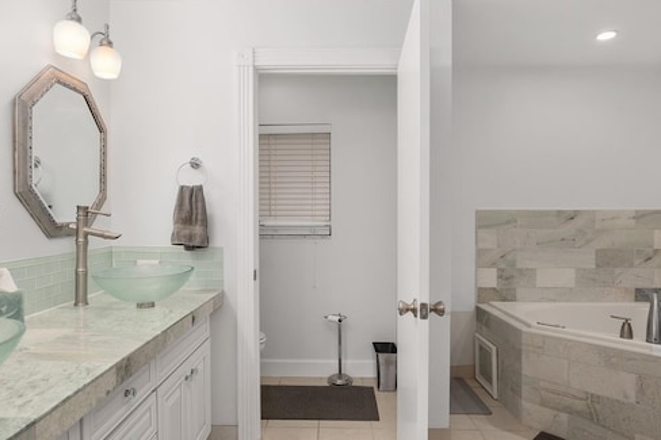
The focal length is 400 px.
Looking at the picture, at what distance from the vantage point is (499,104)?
3131 millimetres

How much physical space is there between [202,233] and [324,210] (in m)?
1.27

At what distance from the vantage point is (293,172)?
124 inches

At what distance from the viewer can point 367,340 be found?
315cm

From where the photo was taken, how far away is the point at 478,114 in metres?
3.13

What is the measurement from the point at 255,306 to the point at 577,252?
2496 millimetres

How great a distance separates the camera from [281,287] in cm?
317

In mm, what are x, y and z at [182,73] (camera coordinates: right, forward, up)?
(-804, 2152, 791)

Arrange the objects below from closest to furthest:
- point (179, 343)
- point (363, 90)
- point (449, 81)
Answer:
1. point (179, 343)
2. point (449, 81)
3. point (363, 90)

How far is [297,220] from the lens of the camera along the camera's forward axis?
125 inches

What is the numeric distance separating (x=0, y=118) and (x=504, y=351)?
2911 mm

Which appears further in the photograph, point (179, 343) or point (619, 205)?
point (619, 205)

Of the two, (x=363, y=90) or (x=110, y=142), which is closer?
(x=110, y=142)

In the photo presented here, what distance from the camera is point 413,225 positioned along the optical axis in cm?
156

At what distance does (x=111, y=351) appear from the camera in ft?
3.88

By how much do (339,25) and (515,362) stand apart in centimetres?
225

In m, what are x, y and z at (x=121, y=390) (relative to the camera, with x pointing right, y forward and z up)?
(-0.62, 1.18, -0.51)

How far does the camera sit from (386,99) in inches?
122

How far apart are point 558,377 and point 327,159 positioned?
2.08 metres

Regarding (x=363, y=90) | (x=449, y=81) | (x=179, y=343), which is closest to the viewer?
(x=179, y=343)

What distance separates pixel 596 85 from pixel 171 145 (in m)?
3.13

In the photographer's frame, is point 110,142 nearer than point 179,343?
No

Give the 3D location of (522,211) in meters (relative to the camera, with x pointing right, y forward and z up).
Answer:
(1.48, 3.13, 0.06)
